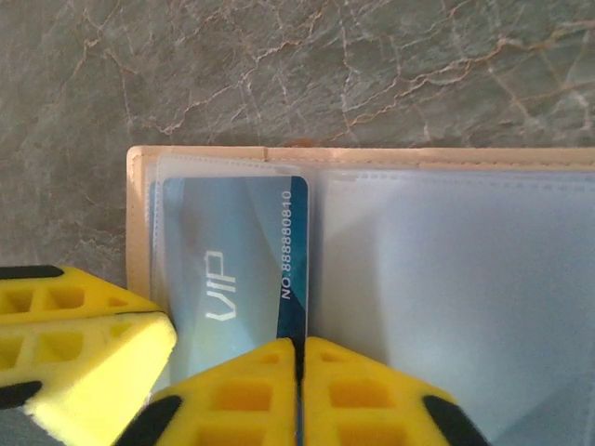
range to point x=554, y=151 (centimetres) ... 7
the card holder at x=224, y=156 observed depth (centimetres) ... 12
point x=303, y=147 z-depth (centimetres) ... 10
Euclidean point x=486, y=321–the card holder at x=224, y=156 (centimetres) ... 9
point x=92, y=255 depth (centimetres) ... 16
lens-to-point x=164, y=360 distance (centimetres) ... 11
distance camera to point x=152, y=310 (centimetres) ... 11
